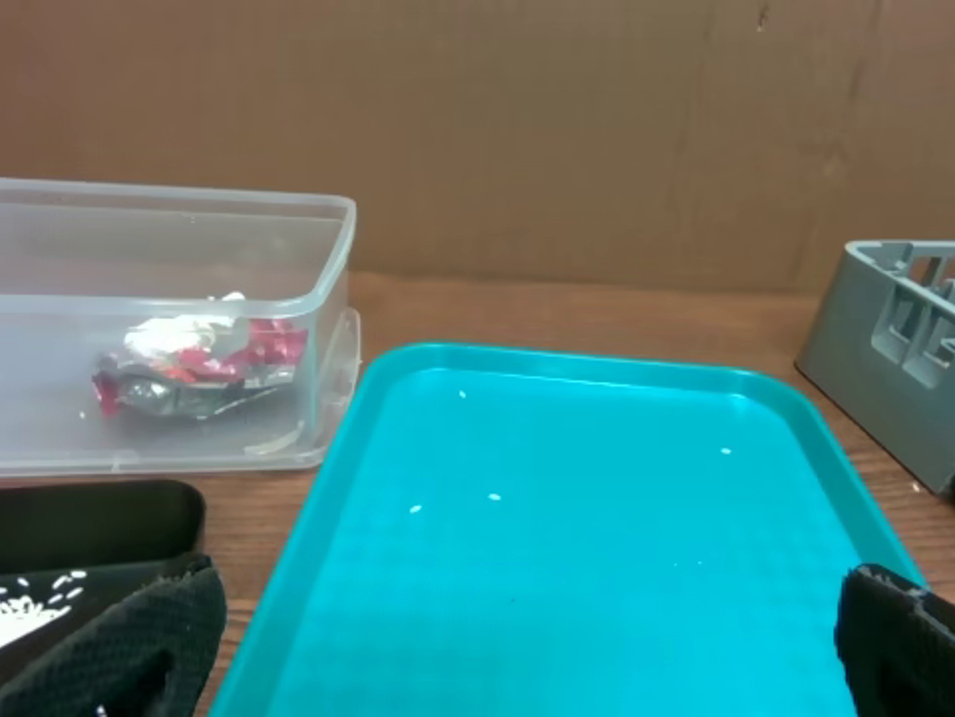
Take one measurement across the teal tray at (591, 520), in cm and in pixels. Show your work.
Physical size ≈ 30.2 cm
Edge pixels: (295, 530), (890, 530)
Size in pixels = 890 - 295 = 595 px
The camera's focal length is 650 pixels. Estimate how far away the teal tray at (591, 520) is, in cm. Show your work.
Distance = focal length * physical size / size in pixels = 650 * 30.2 / 595 = 33.0 cm
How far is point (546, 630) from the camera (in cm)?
28.2
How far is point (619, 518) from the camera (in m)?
0.347
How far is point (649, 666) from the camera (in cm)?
27.2
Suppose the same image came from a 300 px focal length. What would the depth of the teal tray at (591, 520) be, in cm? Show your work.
Distance = focal length * physical size / size in pixels = 300 * 30.2 / 595 = 15.2 cm
